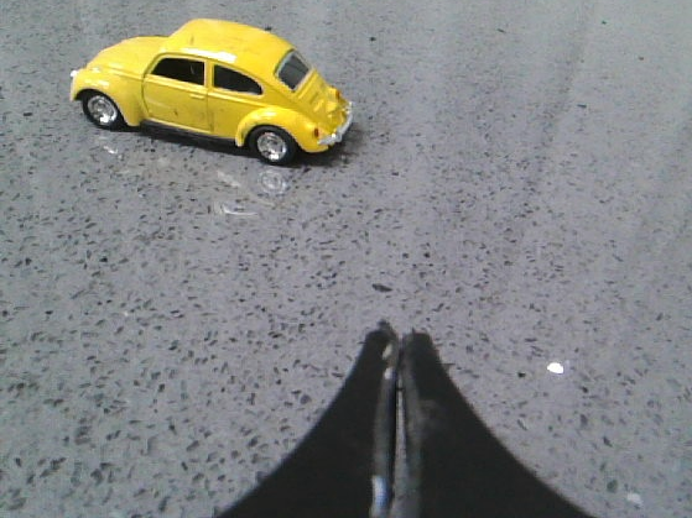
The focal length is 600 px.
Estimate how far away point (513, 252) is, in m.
0.217
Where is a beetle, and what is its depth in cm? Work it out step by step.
Pixel: (212, 88)
Edges: (92, 58), (352, 113)
Apparent size = √((352 − 92)² + (113 − 58)²) = 266 px
True size ≈ 10.4 cm
Distance from the camera = focal length × true size ÷ apparent size = 600 × 10.4 ÷ 266 = 23.5 cm
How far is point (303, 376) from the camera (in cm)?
16.4
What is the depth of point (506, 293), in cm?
20.0
